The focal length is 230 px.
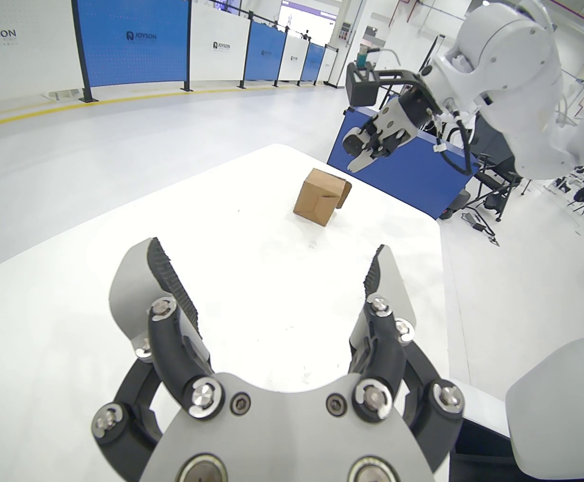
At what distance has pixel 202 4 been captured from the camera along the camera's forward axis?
2848 mm

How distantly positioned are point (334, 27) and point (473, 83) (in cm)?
746.6

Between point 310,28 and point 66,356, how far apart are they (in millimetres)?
7835

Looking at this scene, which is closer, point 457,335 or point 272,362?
point 272,362

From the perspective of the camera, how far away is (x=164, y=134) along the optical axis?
212.3cm

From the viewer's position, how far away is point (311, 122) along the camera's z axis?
385.0 cm

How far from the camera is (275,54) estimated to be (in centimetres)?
461.8

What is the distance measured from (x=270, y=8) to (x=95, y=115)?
16.325ft

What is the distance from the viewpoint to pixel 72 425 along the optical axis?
6.78 inches

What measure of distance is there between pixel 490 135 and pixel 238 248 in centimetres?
304.0

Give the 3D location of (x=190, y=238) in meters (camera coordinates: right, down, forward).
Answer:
(-0.170, -0.005, 0.375)

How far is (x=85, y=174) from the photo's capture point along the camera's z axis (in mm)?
1424

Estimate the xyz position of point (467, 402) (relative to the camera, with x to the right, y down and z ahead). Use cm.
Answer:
(53.6, 49.0, 64.0)

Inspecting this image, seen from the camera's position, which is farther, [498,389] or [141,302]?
[498,389]

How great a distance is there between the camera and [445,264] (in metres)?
1.837

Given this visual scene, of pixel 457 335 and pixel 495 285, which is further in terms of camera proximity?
pixel 495 285

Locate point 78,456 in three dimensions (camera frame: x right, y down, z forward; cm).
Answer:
(-18.2, 18.3, 15.9)

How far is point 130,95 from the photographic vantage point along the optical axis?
264.4cm

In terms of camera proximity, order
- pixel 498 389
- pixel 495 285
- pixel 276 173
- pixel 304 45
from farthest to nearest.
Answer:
pixel 304 45 > pixel 495 285 > pixel 498 389 > pixel 276 173

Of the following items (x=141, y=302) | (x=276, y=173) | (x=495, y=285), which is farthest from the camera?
(x=495, y=285)

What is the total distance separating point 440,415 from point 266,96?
5.190 meters

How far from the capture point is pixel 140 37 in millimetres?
2417

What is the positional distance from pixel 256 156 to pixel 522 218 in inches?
178.85
